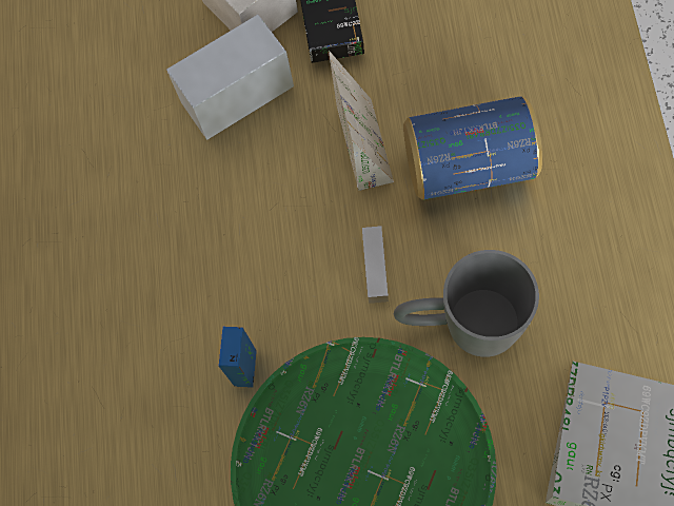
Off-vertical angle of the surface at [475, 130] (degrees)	88°
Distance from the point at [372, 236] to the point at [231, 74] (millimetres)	193 mm
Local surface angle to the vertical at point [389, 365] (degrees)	66°
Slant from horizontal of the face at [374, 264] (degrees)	0°
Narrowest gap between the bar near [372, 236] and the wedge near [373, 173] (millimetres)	44 mm
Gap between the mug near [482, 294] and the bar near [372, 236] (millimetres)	26 mm
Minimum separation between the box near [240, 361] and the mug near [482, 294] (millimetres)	122 mm
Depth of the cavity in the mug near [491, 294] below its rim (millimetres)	78 mm
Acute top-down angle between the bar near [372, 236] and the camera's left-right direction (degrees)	86°
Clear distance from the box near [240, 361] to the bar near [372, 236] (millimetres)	107 mm
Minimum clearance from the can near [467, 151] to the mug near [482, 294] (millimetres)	76 mm
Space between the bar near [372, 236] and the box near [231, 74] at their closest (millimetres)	165 mm
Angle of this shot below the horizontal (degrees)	70°
